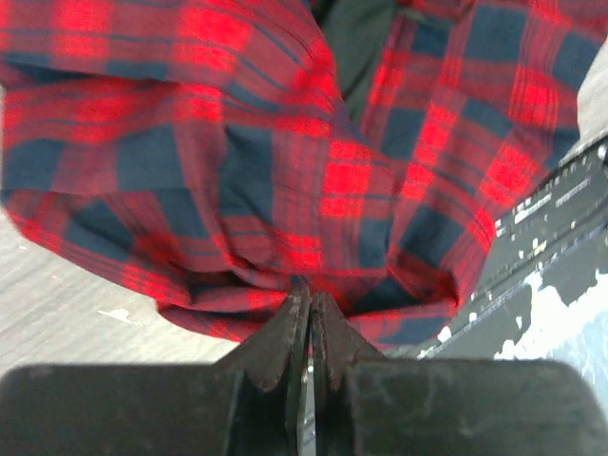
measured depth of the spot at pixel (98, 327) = 12.3 inches
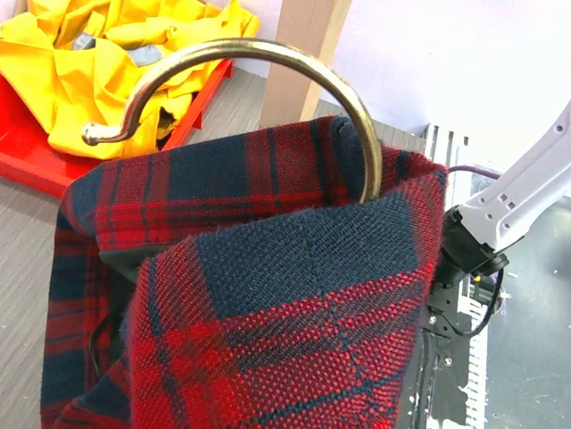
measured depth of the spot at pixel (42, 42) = 18.1 inches
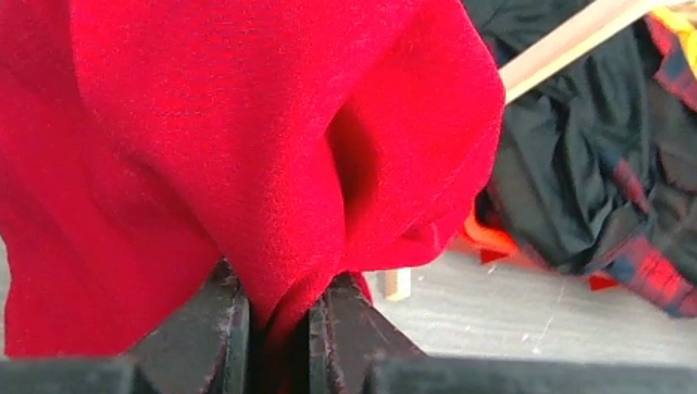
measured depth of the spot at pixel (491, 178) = 22.0 inches
